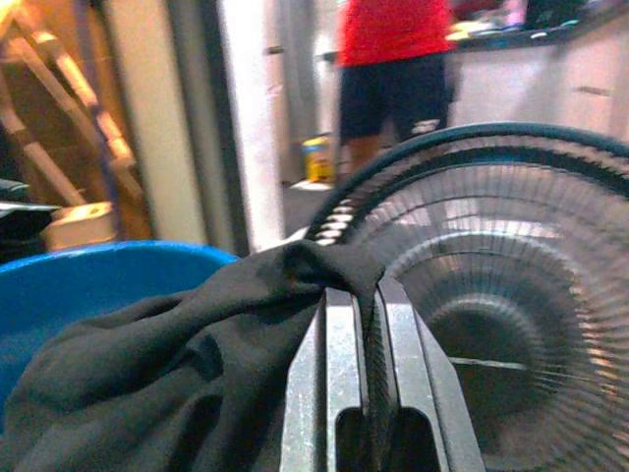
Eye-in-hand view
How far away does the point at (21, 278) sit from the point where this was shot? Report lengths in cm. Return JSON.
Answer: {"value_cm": 39.2}
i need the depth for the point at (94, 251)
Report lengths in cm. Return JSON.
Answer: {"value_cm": 42.2}
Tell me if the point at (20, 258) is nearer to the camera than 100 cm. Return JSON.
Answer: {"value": true}
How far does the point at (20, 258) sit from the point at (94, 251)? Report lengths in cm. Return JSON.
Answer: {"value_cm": 14.9}
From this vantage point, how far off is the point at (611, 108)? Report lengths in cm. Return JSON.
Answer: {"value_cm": 93.6}
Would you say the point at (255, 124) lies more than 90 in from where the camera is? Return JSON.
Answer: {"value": false}
